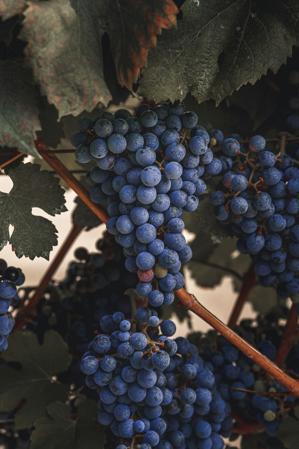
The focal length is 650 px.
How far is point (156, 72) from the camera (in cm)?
54.1
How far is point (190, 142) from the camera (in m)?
0.553
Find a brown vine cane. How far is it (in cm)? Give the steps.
Pixel: (45, 280)
Opposite edges: (16, 328), (79, 226)
Size in pixels = √((79 - 16)² + (328 - 226)²) = 120 px
Real size ≈ 13.0 cm
Distance from the camera = focal length × real size / size in pixels = 650 × 13.0 / 120 = 70.4 cm
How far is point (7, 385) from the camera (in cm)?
65.3
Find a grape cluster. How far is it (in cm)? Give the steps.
Pixel: (148, 187)
Opposite edges: (137, 108), (164, 304)
Size in pixels = √((164 - 137)² + (304 - 108)²) = 198 px
Real size ≈ 16.5 cm
Distance from the camera = focal length × real size / size in pixels = 650 × 16.5 / 198 = 54.2 cm
